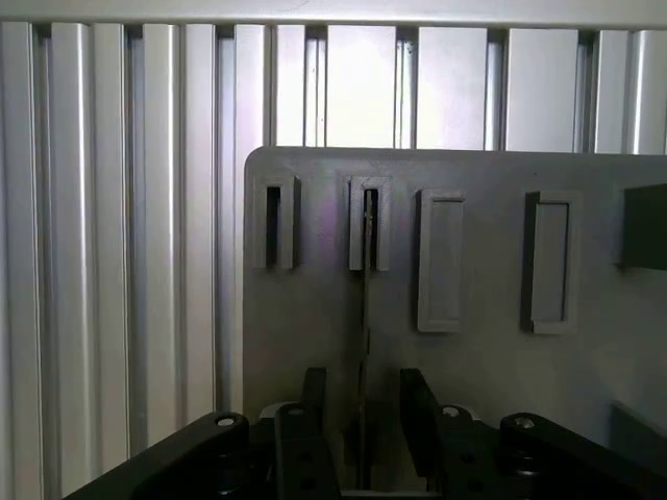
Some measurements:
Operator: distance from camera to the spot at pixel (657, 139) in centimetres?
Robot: About 17.9 centimeters.
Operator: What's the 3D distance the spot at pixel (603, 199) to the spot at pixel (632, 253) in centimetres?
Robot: Best guess: 2.5 centimeters.
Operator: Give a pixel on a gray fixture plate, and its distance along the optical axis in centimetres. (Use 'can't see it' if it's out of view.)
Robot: (479, 365), 17.7 centimeters
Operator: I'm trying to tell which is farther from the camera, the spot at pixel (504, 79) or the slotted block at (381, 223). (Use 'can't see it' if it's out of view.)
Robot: The spot at pixel (504, 79) is deeper.
